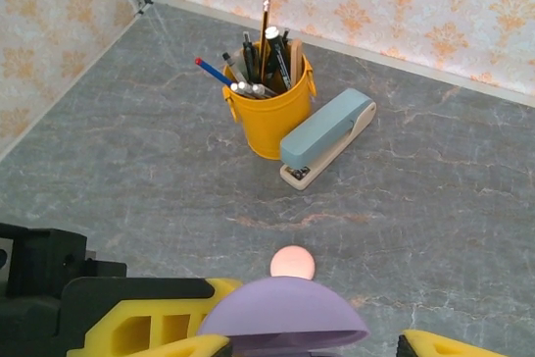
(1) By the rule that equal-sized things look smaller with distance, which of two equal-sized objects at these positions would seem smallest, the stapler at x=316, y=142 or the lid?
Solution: the stapler
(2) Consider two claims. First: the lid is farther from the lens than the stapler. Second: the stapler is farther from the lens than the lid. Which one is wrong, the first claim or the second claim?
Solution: the first claim
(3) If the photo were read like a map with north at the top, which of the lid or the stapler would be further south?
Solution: the lid
